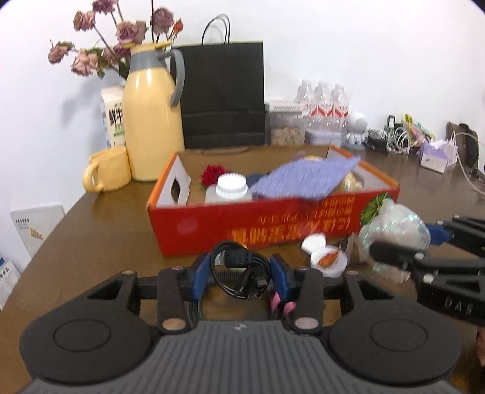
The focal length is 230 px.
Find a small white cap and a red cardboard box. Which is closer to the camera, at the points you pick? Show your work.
Small white cap: at (231, 185), depth ≈ 28.3 cm
Red cardboard box: at (187, 226), depth ≈ 24.1 cm
Depths: 24.1 < 28.3
Closer: red cardboard box
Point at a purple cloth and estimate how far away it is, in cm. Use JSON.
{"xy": [288, 181], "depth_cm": 32.2}
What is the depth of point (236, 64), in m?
0.526
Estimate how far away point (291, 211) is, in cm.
24.9
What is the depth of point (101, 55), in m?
0.433
